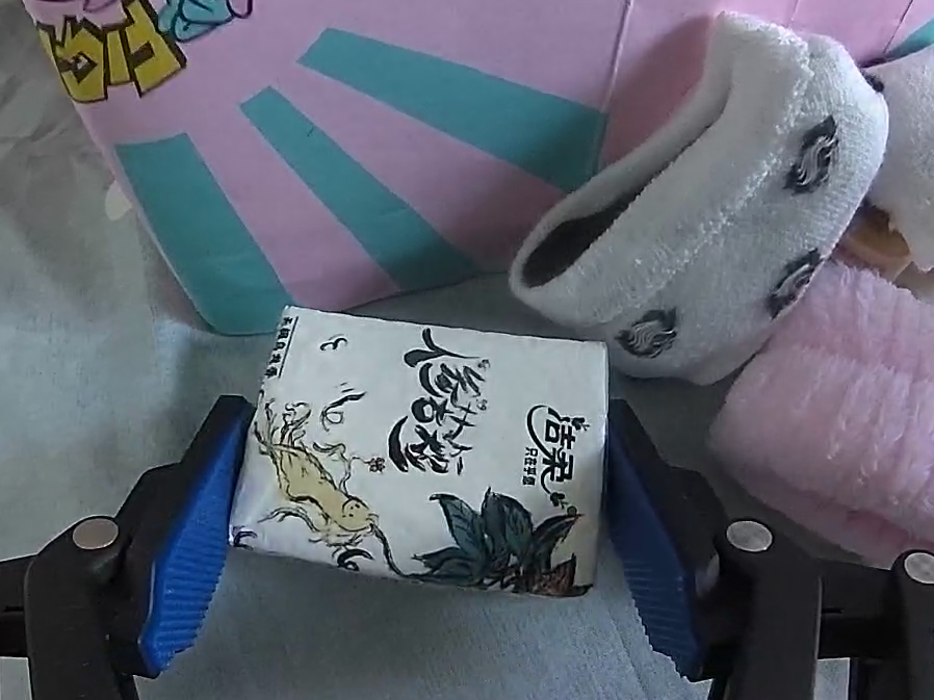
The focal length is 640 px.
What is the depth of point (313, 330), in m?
0.120
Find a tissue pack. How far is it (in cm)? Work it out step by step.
Location: (420, 455)
Opposite edges: (249, 431), (604, 475)
Span in pixels = sqrt((604 - 249)^2 + (475 - 431)^2) = 358 px
Real span ≈ 6.2 cm
Depth = focal length * real span / span in pixels = 640 * 6.2 / 358 = 11.1 cm
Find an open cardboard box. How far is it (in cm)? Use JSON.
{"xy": [477, 59], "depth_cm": 9.9}
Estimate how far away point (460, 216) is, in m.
0.134
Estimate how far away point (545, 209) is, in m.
0.139
